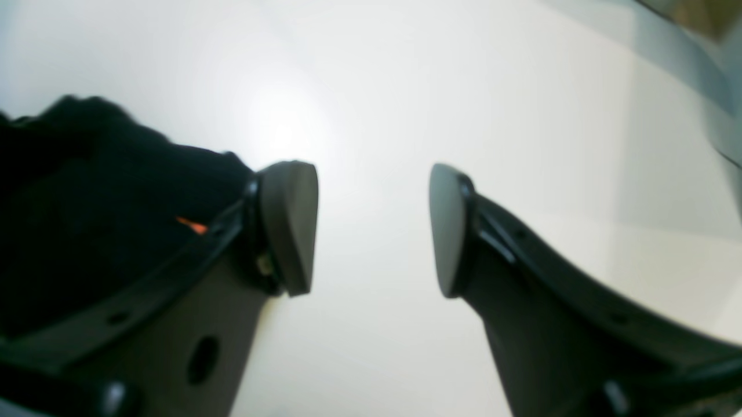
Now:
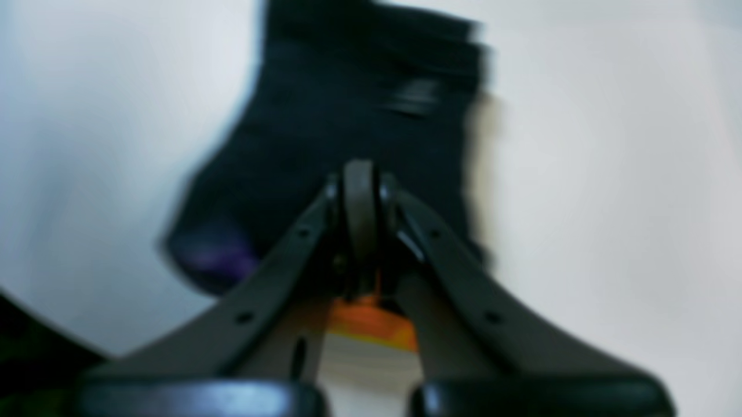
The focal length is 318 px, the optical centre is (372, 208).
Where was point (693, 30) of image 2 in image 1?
[587, 224]
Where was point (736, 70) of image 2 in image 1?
[613, 265]
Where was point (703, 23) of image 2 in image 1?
[596, 219]
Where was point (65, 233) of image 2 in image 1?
out of view
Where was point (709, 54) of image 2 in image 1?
[595, 246]
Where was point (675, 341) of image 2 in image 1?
out of view
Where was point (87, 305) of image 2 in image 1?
out of view
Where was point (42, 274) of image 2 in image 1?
out of view
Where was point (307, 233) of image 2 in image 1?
on the gripper
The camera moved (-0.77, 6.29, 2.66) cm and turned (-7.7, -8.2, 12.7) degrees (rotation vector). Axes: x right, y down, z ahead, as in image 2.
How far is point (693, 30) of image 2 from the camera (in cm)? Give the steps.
In image 1: (587, 224)
Lens distortion: too large to triangulate
Estimated depth ≈ 23.7 cm
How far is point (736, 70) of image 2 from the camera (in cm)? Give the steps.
In image 1: (613, 265)
Lens distortion: too large to triangulate
Estimated depth ≈ 22.7 cm
